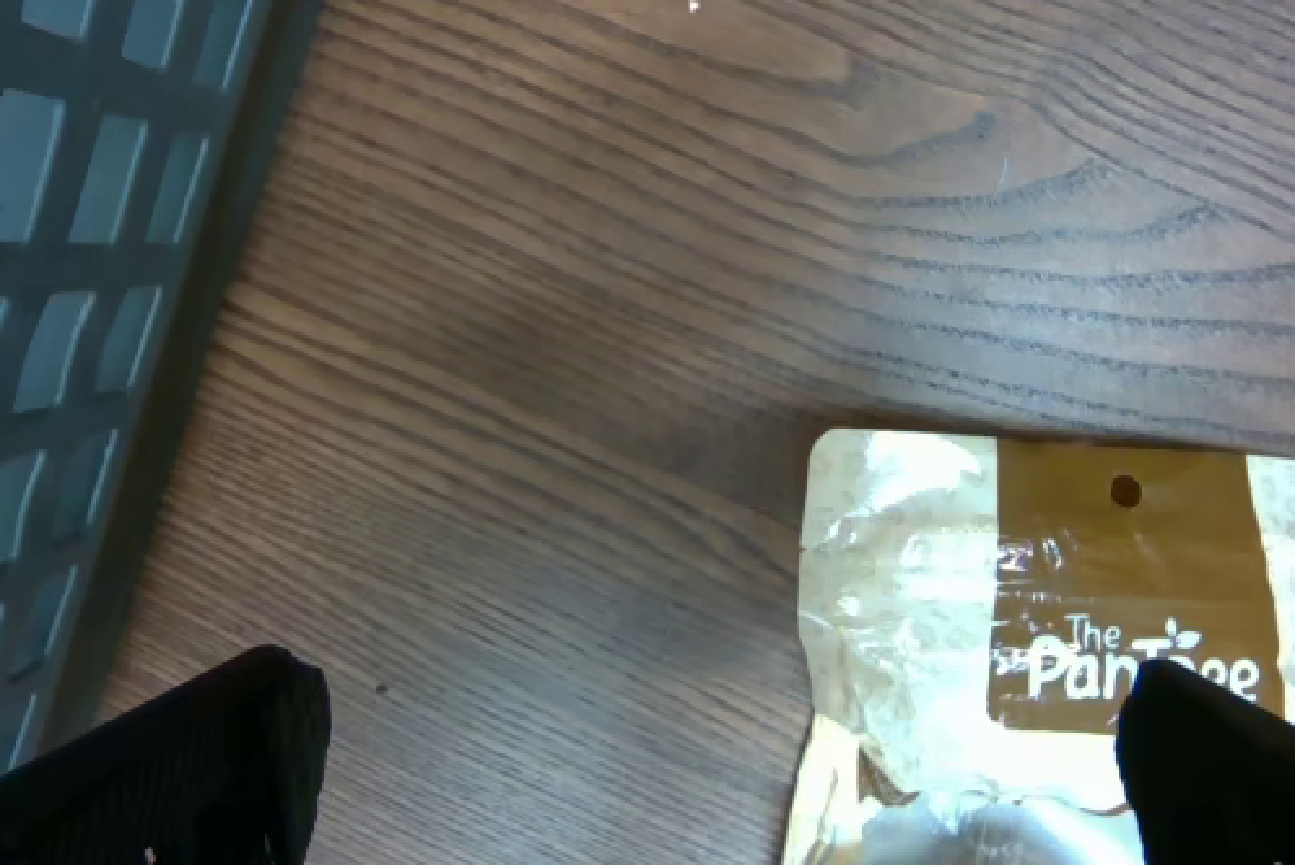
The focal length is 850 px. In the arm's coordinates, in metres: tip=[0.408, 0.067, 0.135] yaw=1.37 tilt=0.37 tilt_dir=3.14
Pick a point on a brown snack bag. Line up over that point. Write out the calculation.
Brown snack bag: pixel (1023, 564)
Where the gripper would land: (744, 473)
Gap right in the picture ≈ 0.065 m
Gap up in the picture ≈ -0.011 m
Picture right, in the arm's axes = (cos(yaw), sin(yaw)) = (cos(1.37), sin(1.37)) = (0.199, 0.980)
Picture up, in the arm's axes = (-sin(yaw), cos(yaw)) = (-0.980, 0.199)
Move = gap right × picture right + gap up × picture up = 0.065 × (0.199, 0.980) + (-0.011) × (-0.980, 0.199) = (0.024, 0.062) m
New position = tip + move = (0.408, 0.067) + (0.024, 0.062) = (0.432, 0.129) m
Distance to move = √(0.024² + 0.062²) = 0.066 m
Lined up before the move (within 0.02 m)? 0.066 ≥ 0.02, so no
